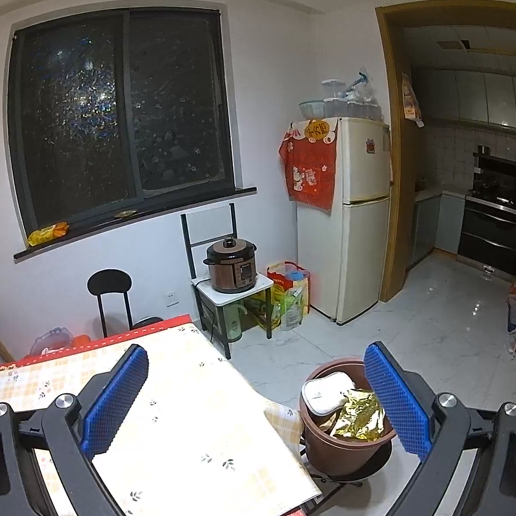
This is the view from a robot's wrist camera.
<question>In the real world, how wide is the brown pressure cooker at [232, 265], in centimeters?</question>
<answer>approximately 26.6 cm</answer>
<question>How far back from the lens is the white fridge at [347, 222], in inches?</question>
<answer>approximately 58.7 in</answer>
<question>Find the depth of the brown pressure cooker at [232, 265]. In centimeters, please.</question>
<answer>approximately 141.7 cm</answer>
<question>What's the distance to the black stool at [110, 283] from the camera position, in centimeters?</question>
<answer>approximately 112.9 cm</answer>
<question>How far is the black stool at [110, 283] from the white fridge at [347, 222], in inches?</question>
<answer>approximately 51.9 in</answer>
